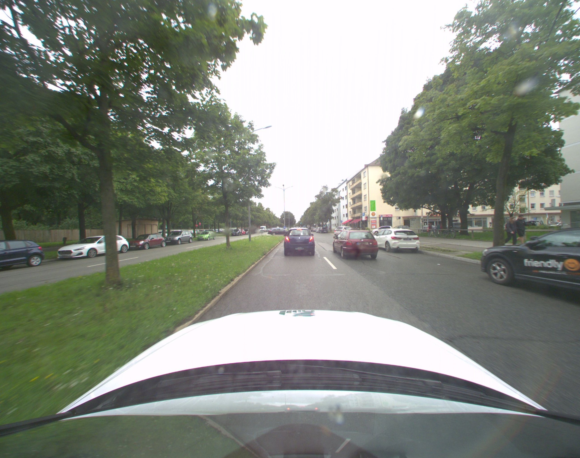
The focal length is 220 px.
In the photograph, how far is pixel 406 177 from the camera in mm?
19070

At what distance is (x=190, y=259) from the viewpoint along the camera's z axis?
978cm

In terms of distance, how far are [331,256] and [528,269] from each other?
7019mm

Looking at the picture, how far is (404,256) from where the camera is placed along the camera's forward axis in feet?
37.0

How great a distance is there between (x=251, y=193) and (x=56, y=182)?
1143 cm

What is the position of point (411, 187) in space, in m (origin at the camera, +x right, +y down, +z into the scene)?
(10.40, -3.47, 19.18)

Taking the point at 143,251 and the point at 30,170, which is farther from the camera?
the point at 143,251

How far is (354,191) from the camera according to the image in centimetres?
6298

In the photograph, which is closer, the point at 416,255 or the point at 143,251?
the point at 416,255

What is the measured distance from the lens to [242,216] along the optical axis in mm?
61851

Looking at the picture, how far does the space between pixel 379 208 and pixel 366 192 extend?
5.02m

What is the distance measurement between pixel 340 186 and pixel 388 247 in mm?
66653

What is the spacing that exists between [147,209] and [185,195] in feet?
37.3

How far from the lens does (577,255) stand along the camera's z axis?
13.6 ft

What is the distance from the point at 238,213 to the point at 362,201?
30.6 m

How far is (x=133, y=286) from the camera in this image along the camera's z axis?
459 cm

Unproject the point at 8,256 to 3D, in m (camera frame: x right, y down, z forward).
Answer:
(-13.54, 1.34, 10.28)

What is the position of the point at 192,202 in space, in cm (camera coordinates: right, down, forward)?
(-1381, -340, 2949)

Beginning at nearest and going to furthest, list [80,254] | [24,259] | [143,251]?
[24,259] < [80,254] < [143,251]

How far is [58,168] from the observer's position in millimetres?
12376

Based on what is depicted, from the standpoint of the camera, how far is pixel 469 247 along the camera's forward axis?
42.8 ft

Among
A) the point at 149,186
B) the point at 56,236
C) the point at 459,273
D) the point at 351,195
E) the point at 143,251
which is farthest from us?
the point at 351,195

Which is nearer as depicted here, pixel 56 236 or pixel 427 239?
pixel 427 239
